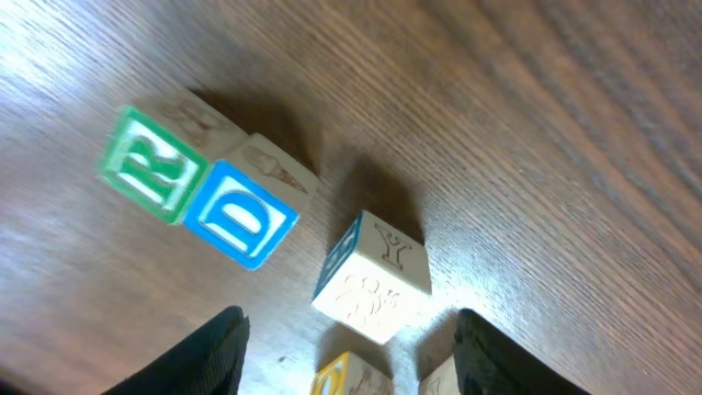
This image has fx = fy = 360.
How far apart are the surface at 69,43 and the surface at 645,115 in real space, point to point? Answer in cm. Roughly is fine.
A straight line from the surface at 69,43 to the surface at 645,115 would be 20 cm long.
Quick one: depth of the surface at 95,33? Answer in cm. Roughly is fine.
The distance from the camera to the surface at 95,33 is 12 cm.
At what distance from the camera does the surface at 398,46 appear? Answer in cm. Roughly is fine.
Relative to the camera, the surface at 398,46 sits at a depth of 11 cm.
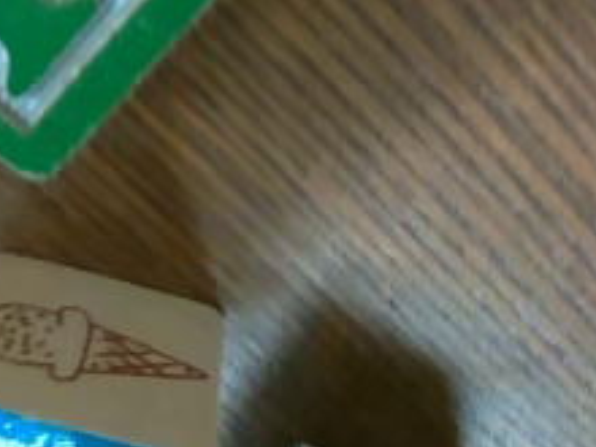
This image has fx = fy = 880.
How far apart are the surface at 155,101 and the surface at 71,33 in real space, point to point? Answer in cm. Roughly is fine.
A straight line from the surface at 155,101 to the surface at 71,33 would be 3 cm long.
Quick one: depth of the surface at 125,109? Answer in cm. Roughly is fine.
The distance from the camera to the surface at 125,109 is 10 cm.
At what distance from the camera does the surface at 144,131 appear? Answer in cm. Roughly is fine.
Relative to the camera, the surface at 144,131 sits at a depth of 10 cm.
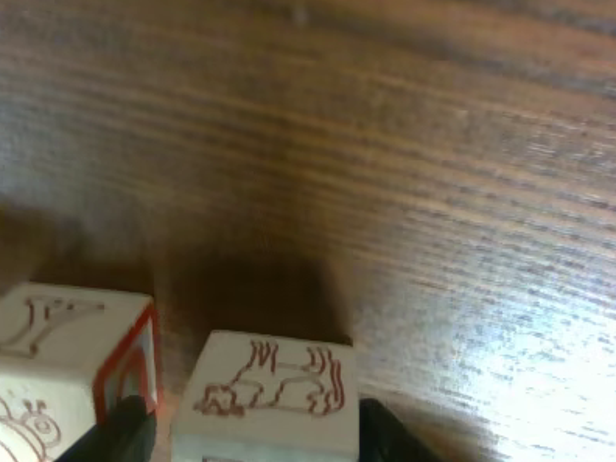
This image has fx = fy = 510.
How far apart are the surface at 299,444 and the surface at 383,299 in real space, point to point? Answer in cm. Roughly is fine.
A straight line from the surface at 299,444 to the surface at 383,299 would be 3 cm long.
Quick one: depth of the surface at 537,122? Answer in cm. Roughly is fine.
The distance from the camera to the surface at 537,122 is 9 cm.
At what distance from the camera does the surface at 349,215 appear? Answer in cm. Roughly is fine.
Relative to the camera, the surface at 349,215 sits at a depth of 10 cm.
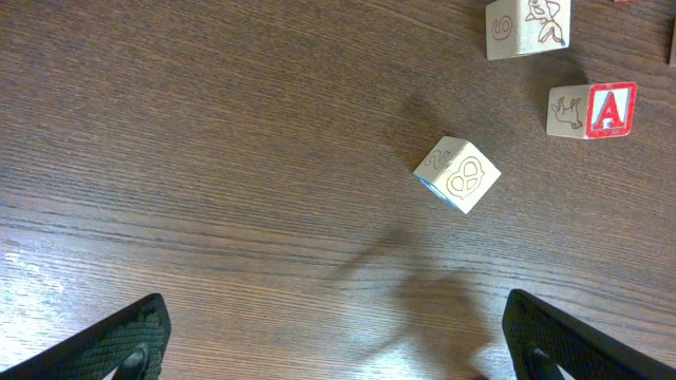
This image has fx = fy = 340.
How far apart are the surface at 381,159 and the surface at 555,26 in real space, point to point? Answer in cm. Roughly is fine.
A straight line from the surface at 381,159 to the surface at 555,26 would be 11 cm long.
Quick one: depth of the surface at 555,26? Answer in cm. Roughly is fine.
The distance from the camera to the surface at 555,26 is 18 cm.
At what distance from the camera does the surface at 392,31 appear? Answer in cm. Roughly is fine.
Relative to the camera, the surface at 392,31 sits at a depth of 19 cm.
